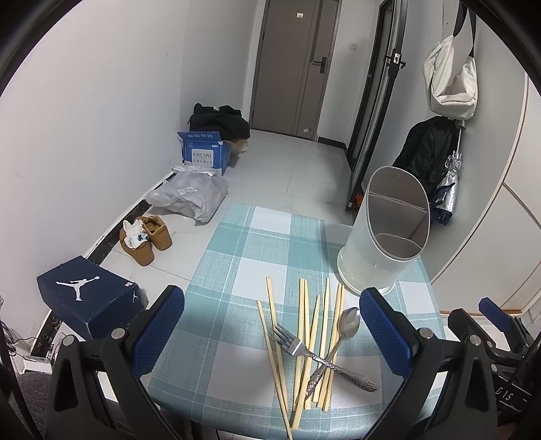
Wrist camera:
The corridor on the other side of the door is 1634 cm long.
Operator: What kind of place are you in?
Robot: Indoors, in a room near a door
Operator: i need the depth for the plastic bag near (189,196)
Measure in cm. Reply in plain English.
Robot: Approximately 90.5 cm.
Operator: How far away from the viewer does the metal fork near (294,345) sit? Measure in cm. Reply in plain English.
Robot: It's 23.0 cm away.
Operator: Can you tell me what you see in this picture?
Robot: A fork, a spoon and several wooden sticks lie on a checked cloth beside a pale bin, with shoes, boxes and bags around the room and a closed door at the back.
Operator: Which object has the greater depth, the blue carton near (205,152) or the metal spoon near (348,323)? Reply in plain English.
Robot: The blue carton lies farther out.
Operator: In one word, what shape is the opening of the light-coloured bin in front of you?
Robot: Oval
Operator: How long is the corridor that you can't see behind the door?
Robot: The corridor is 1634 cm long.
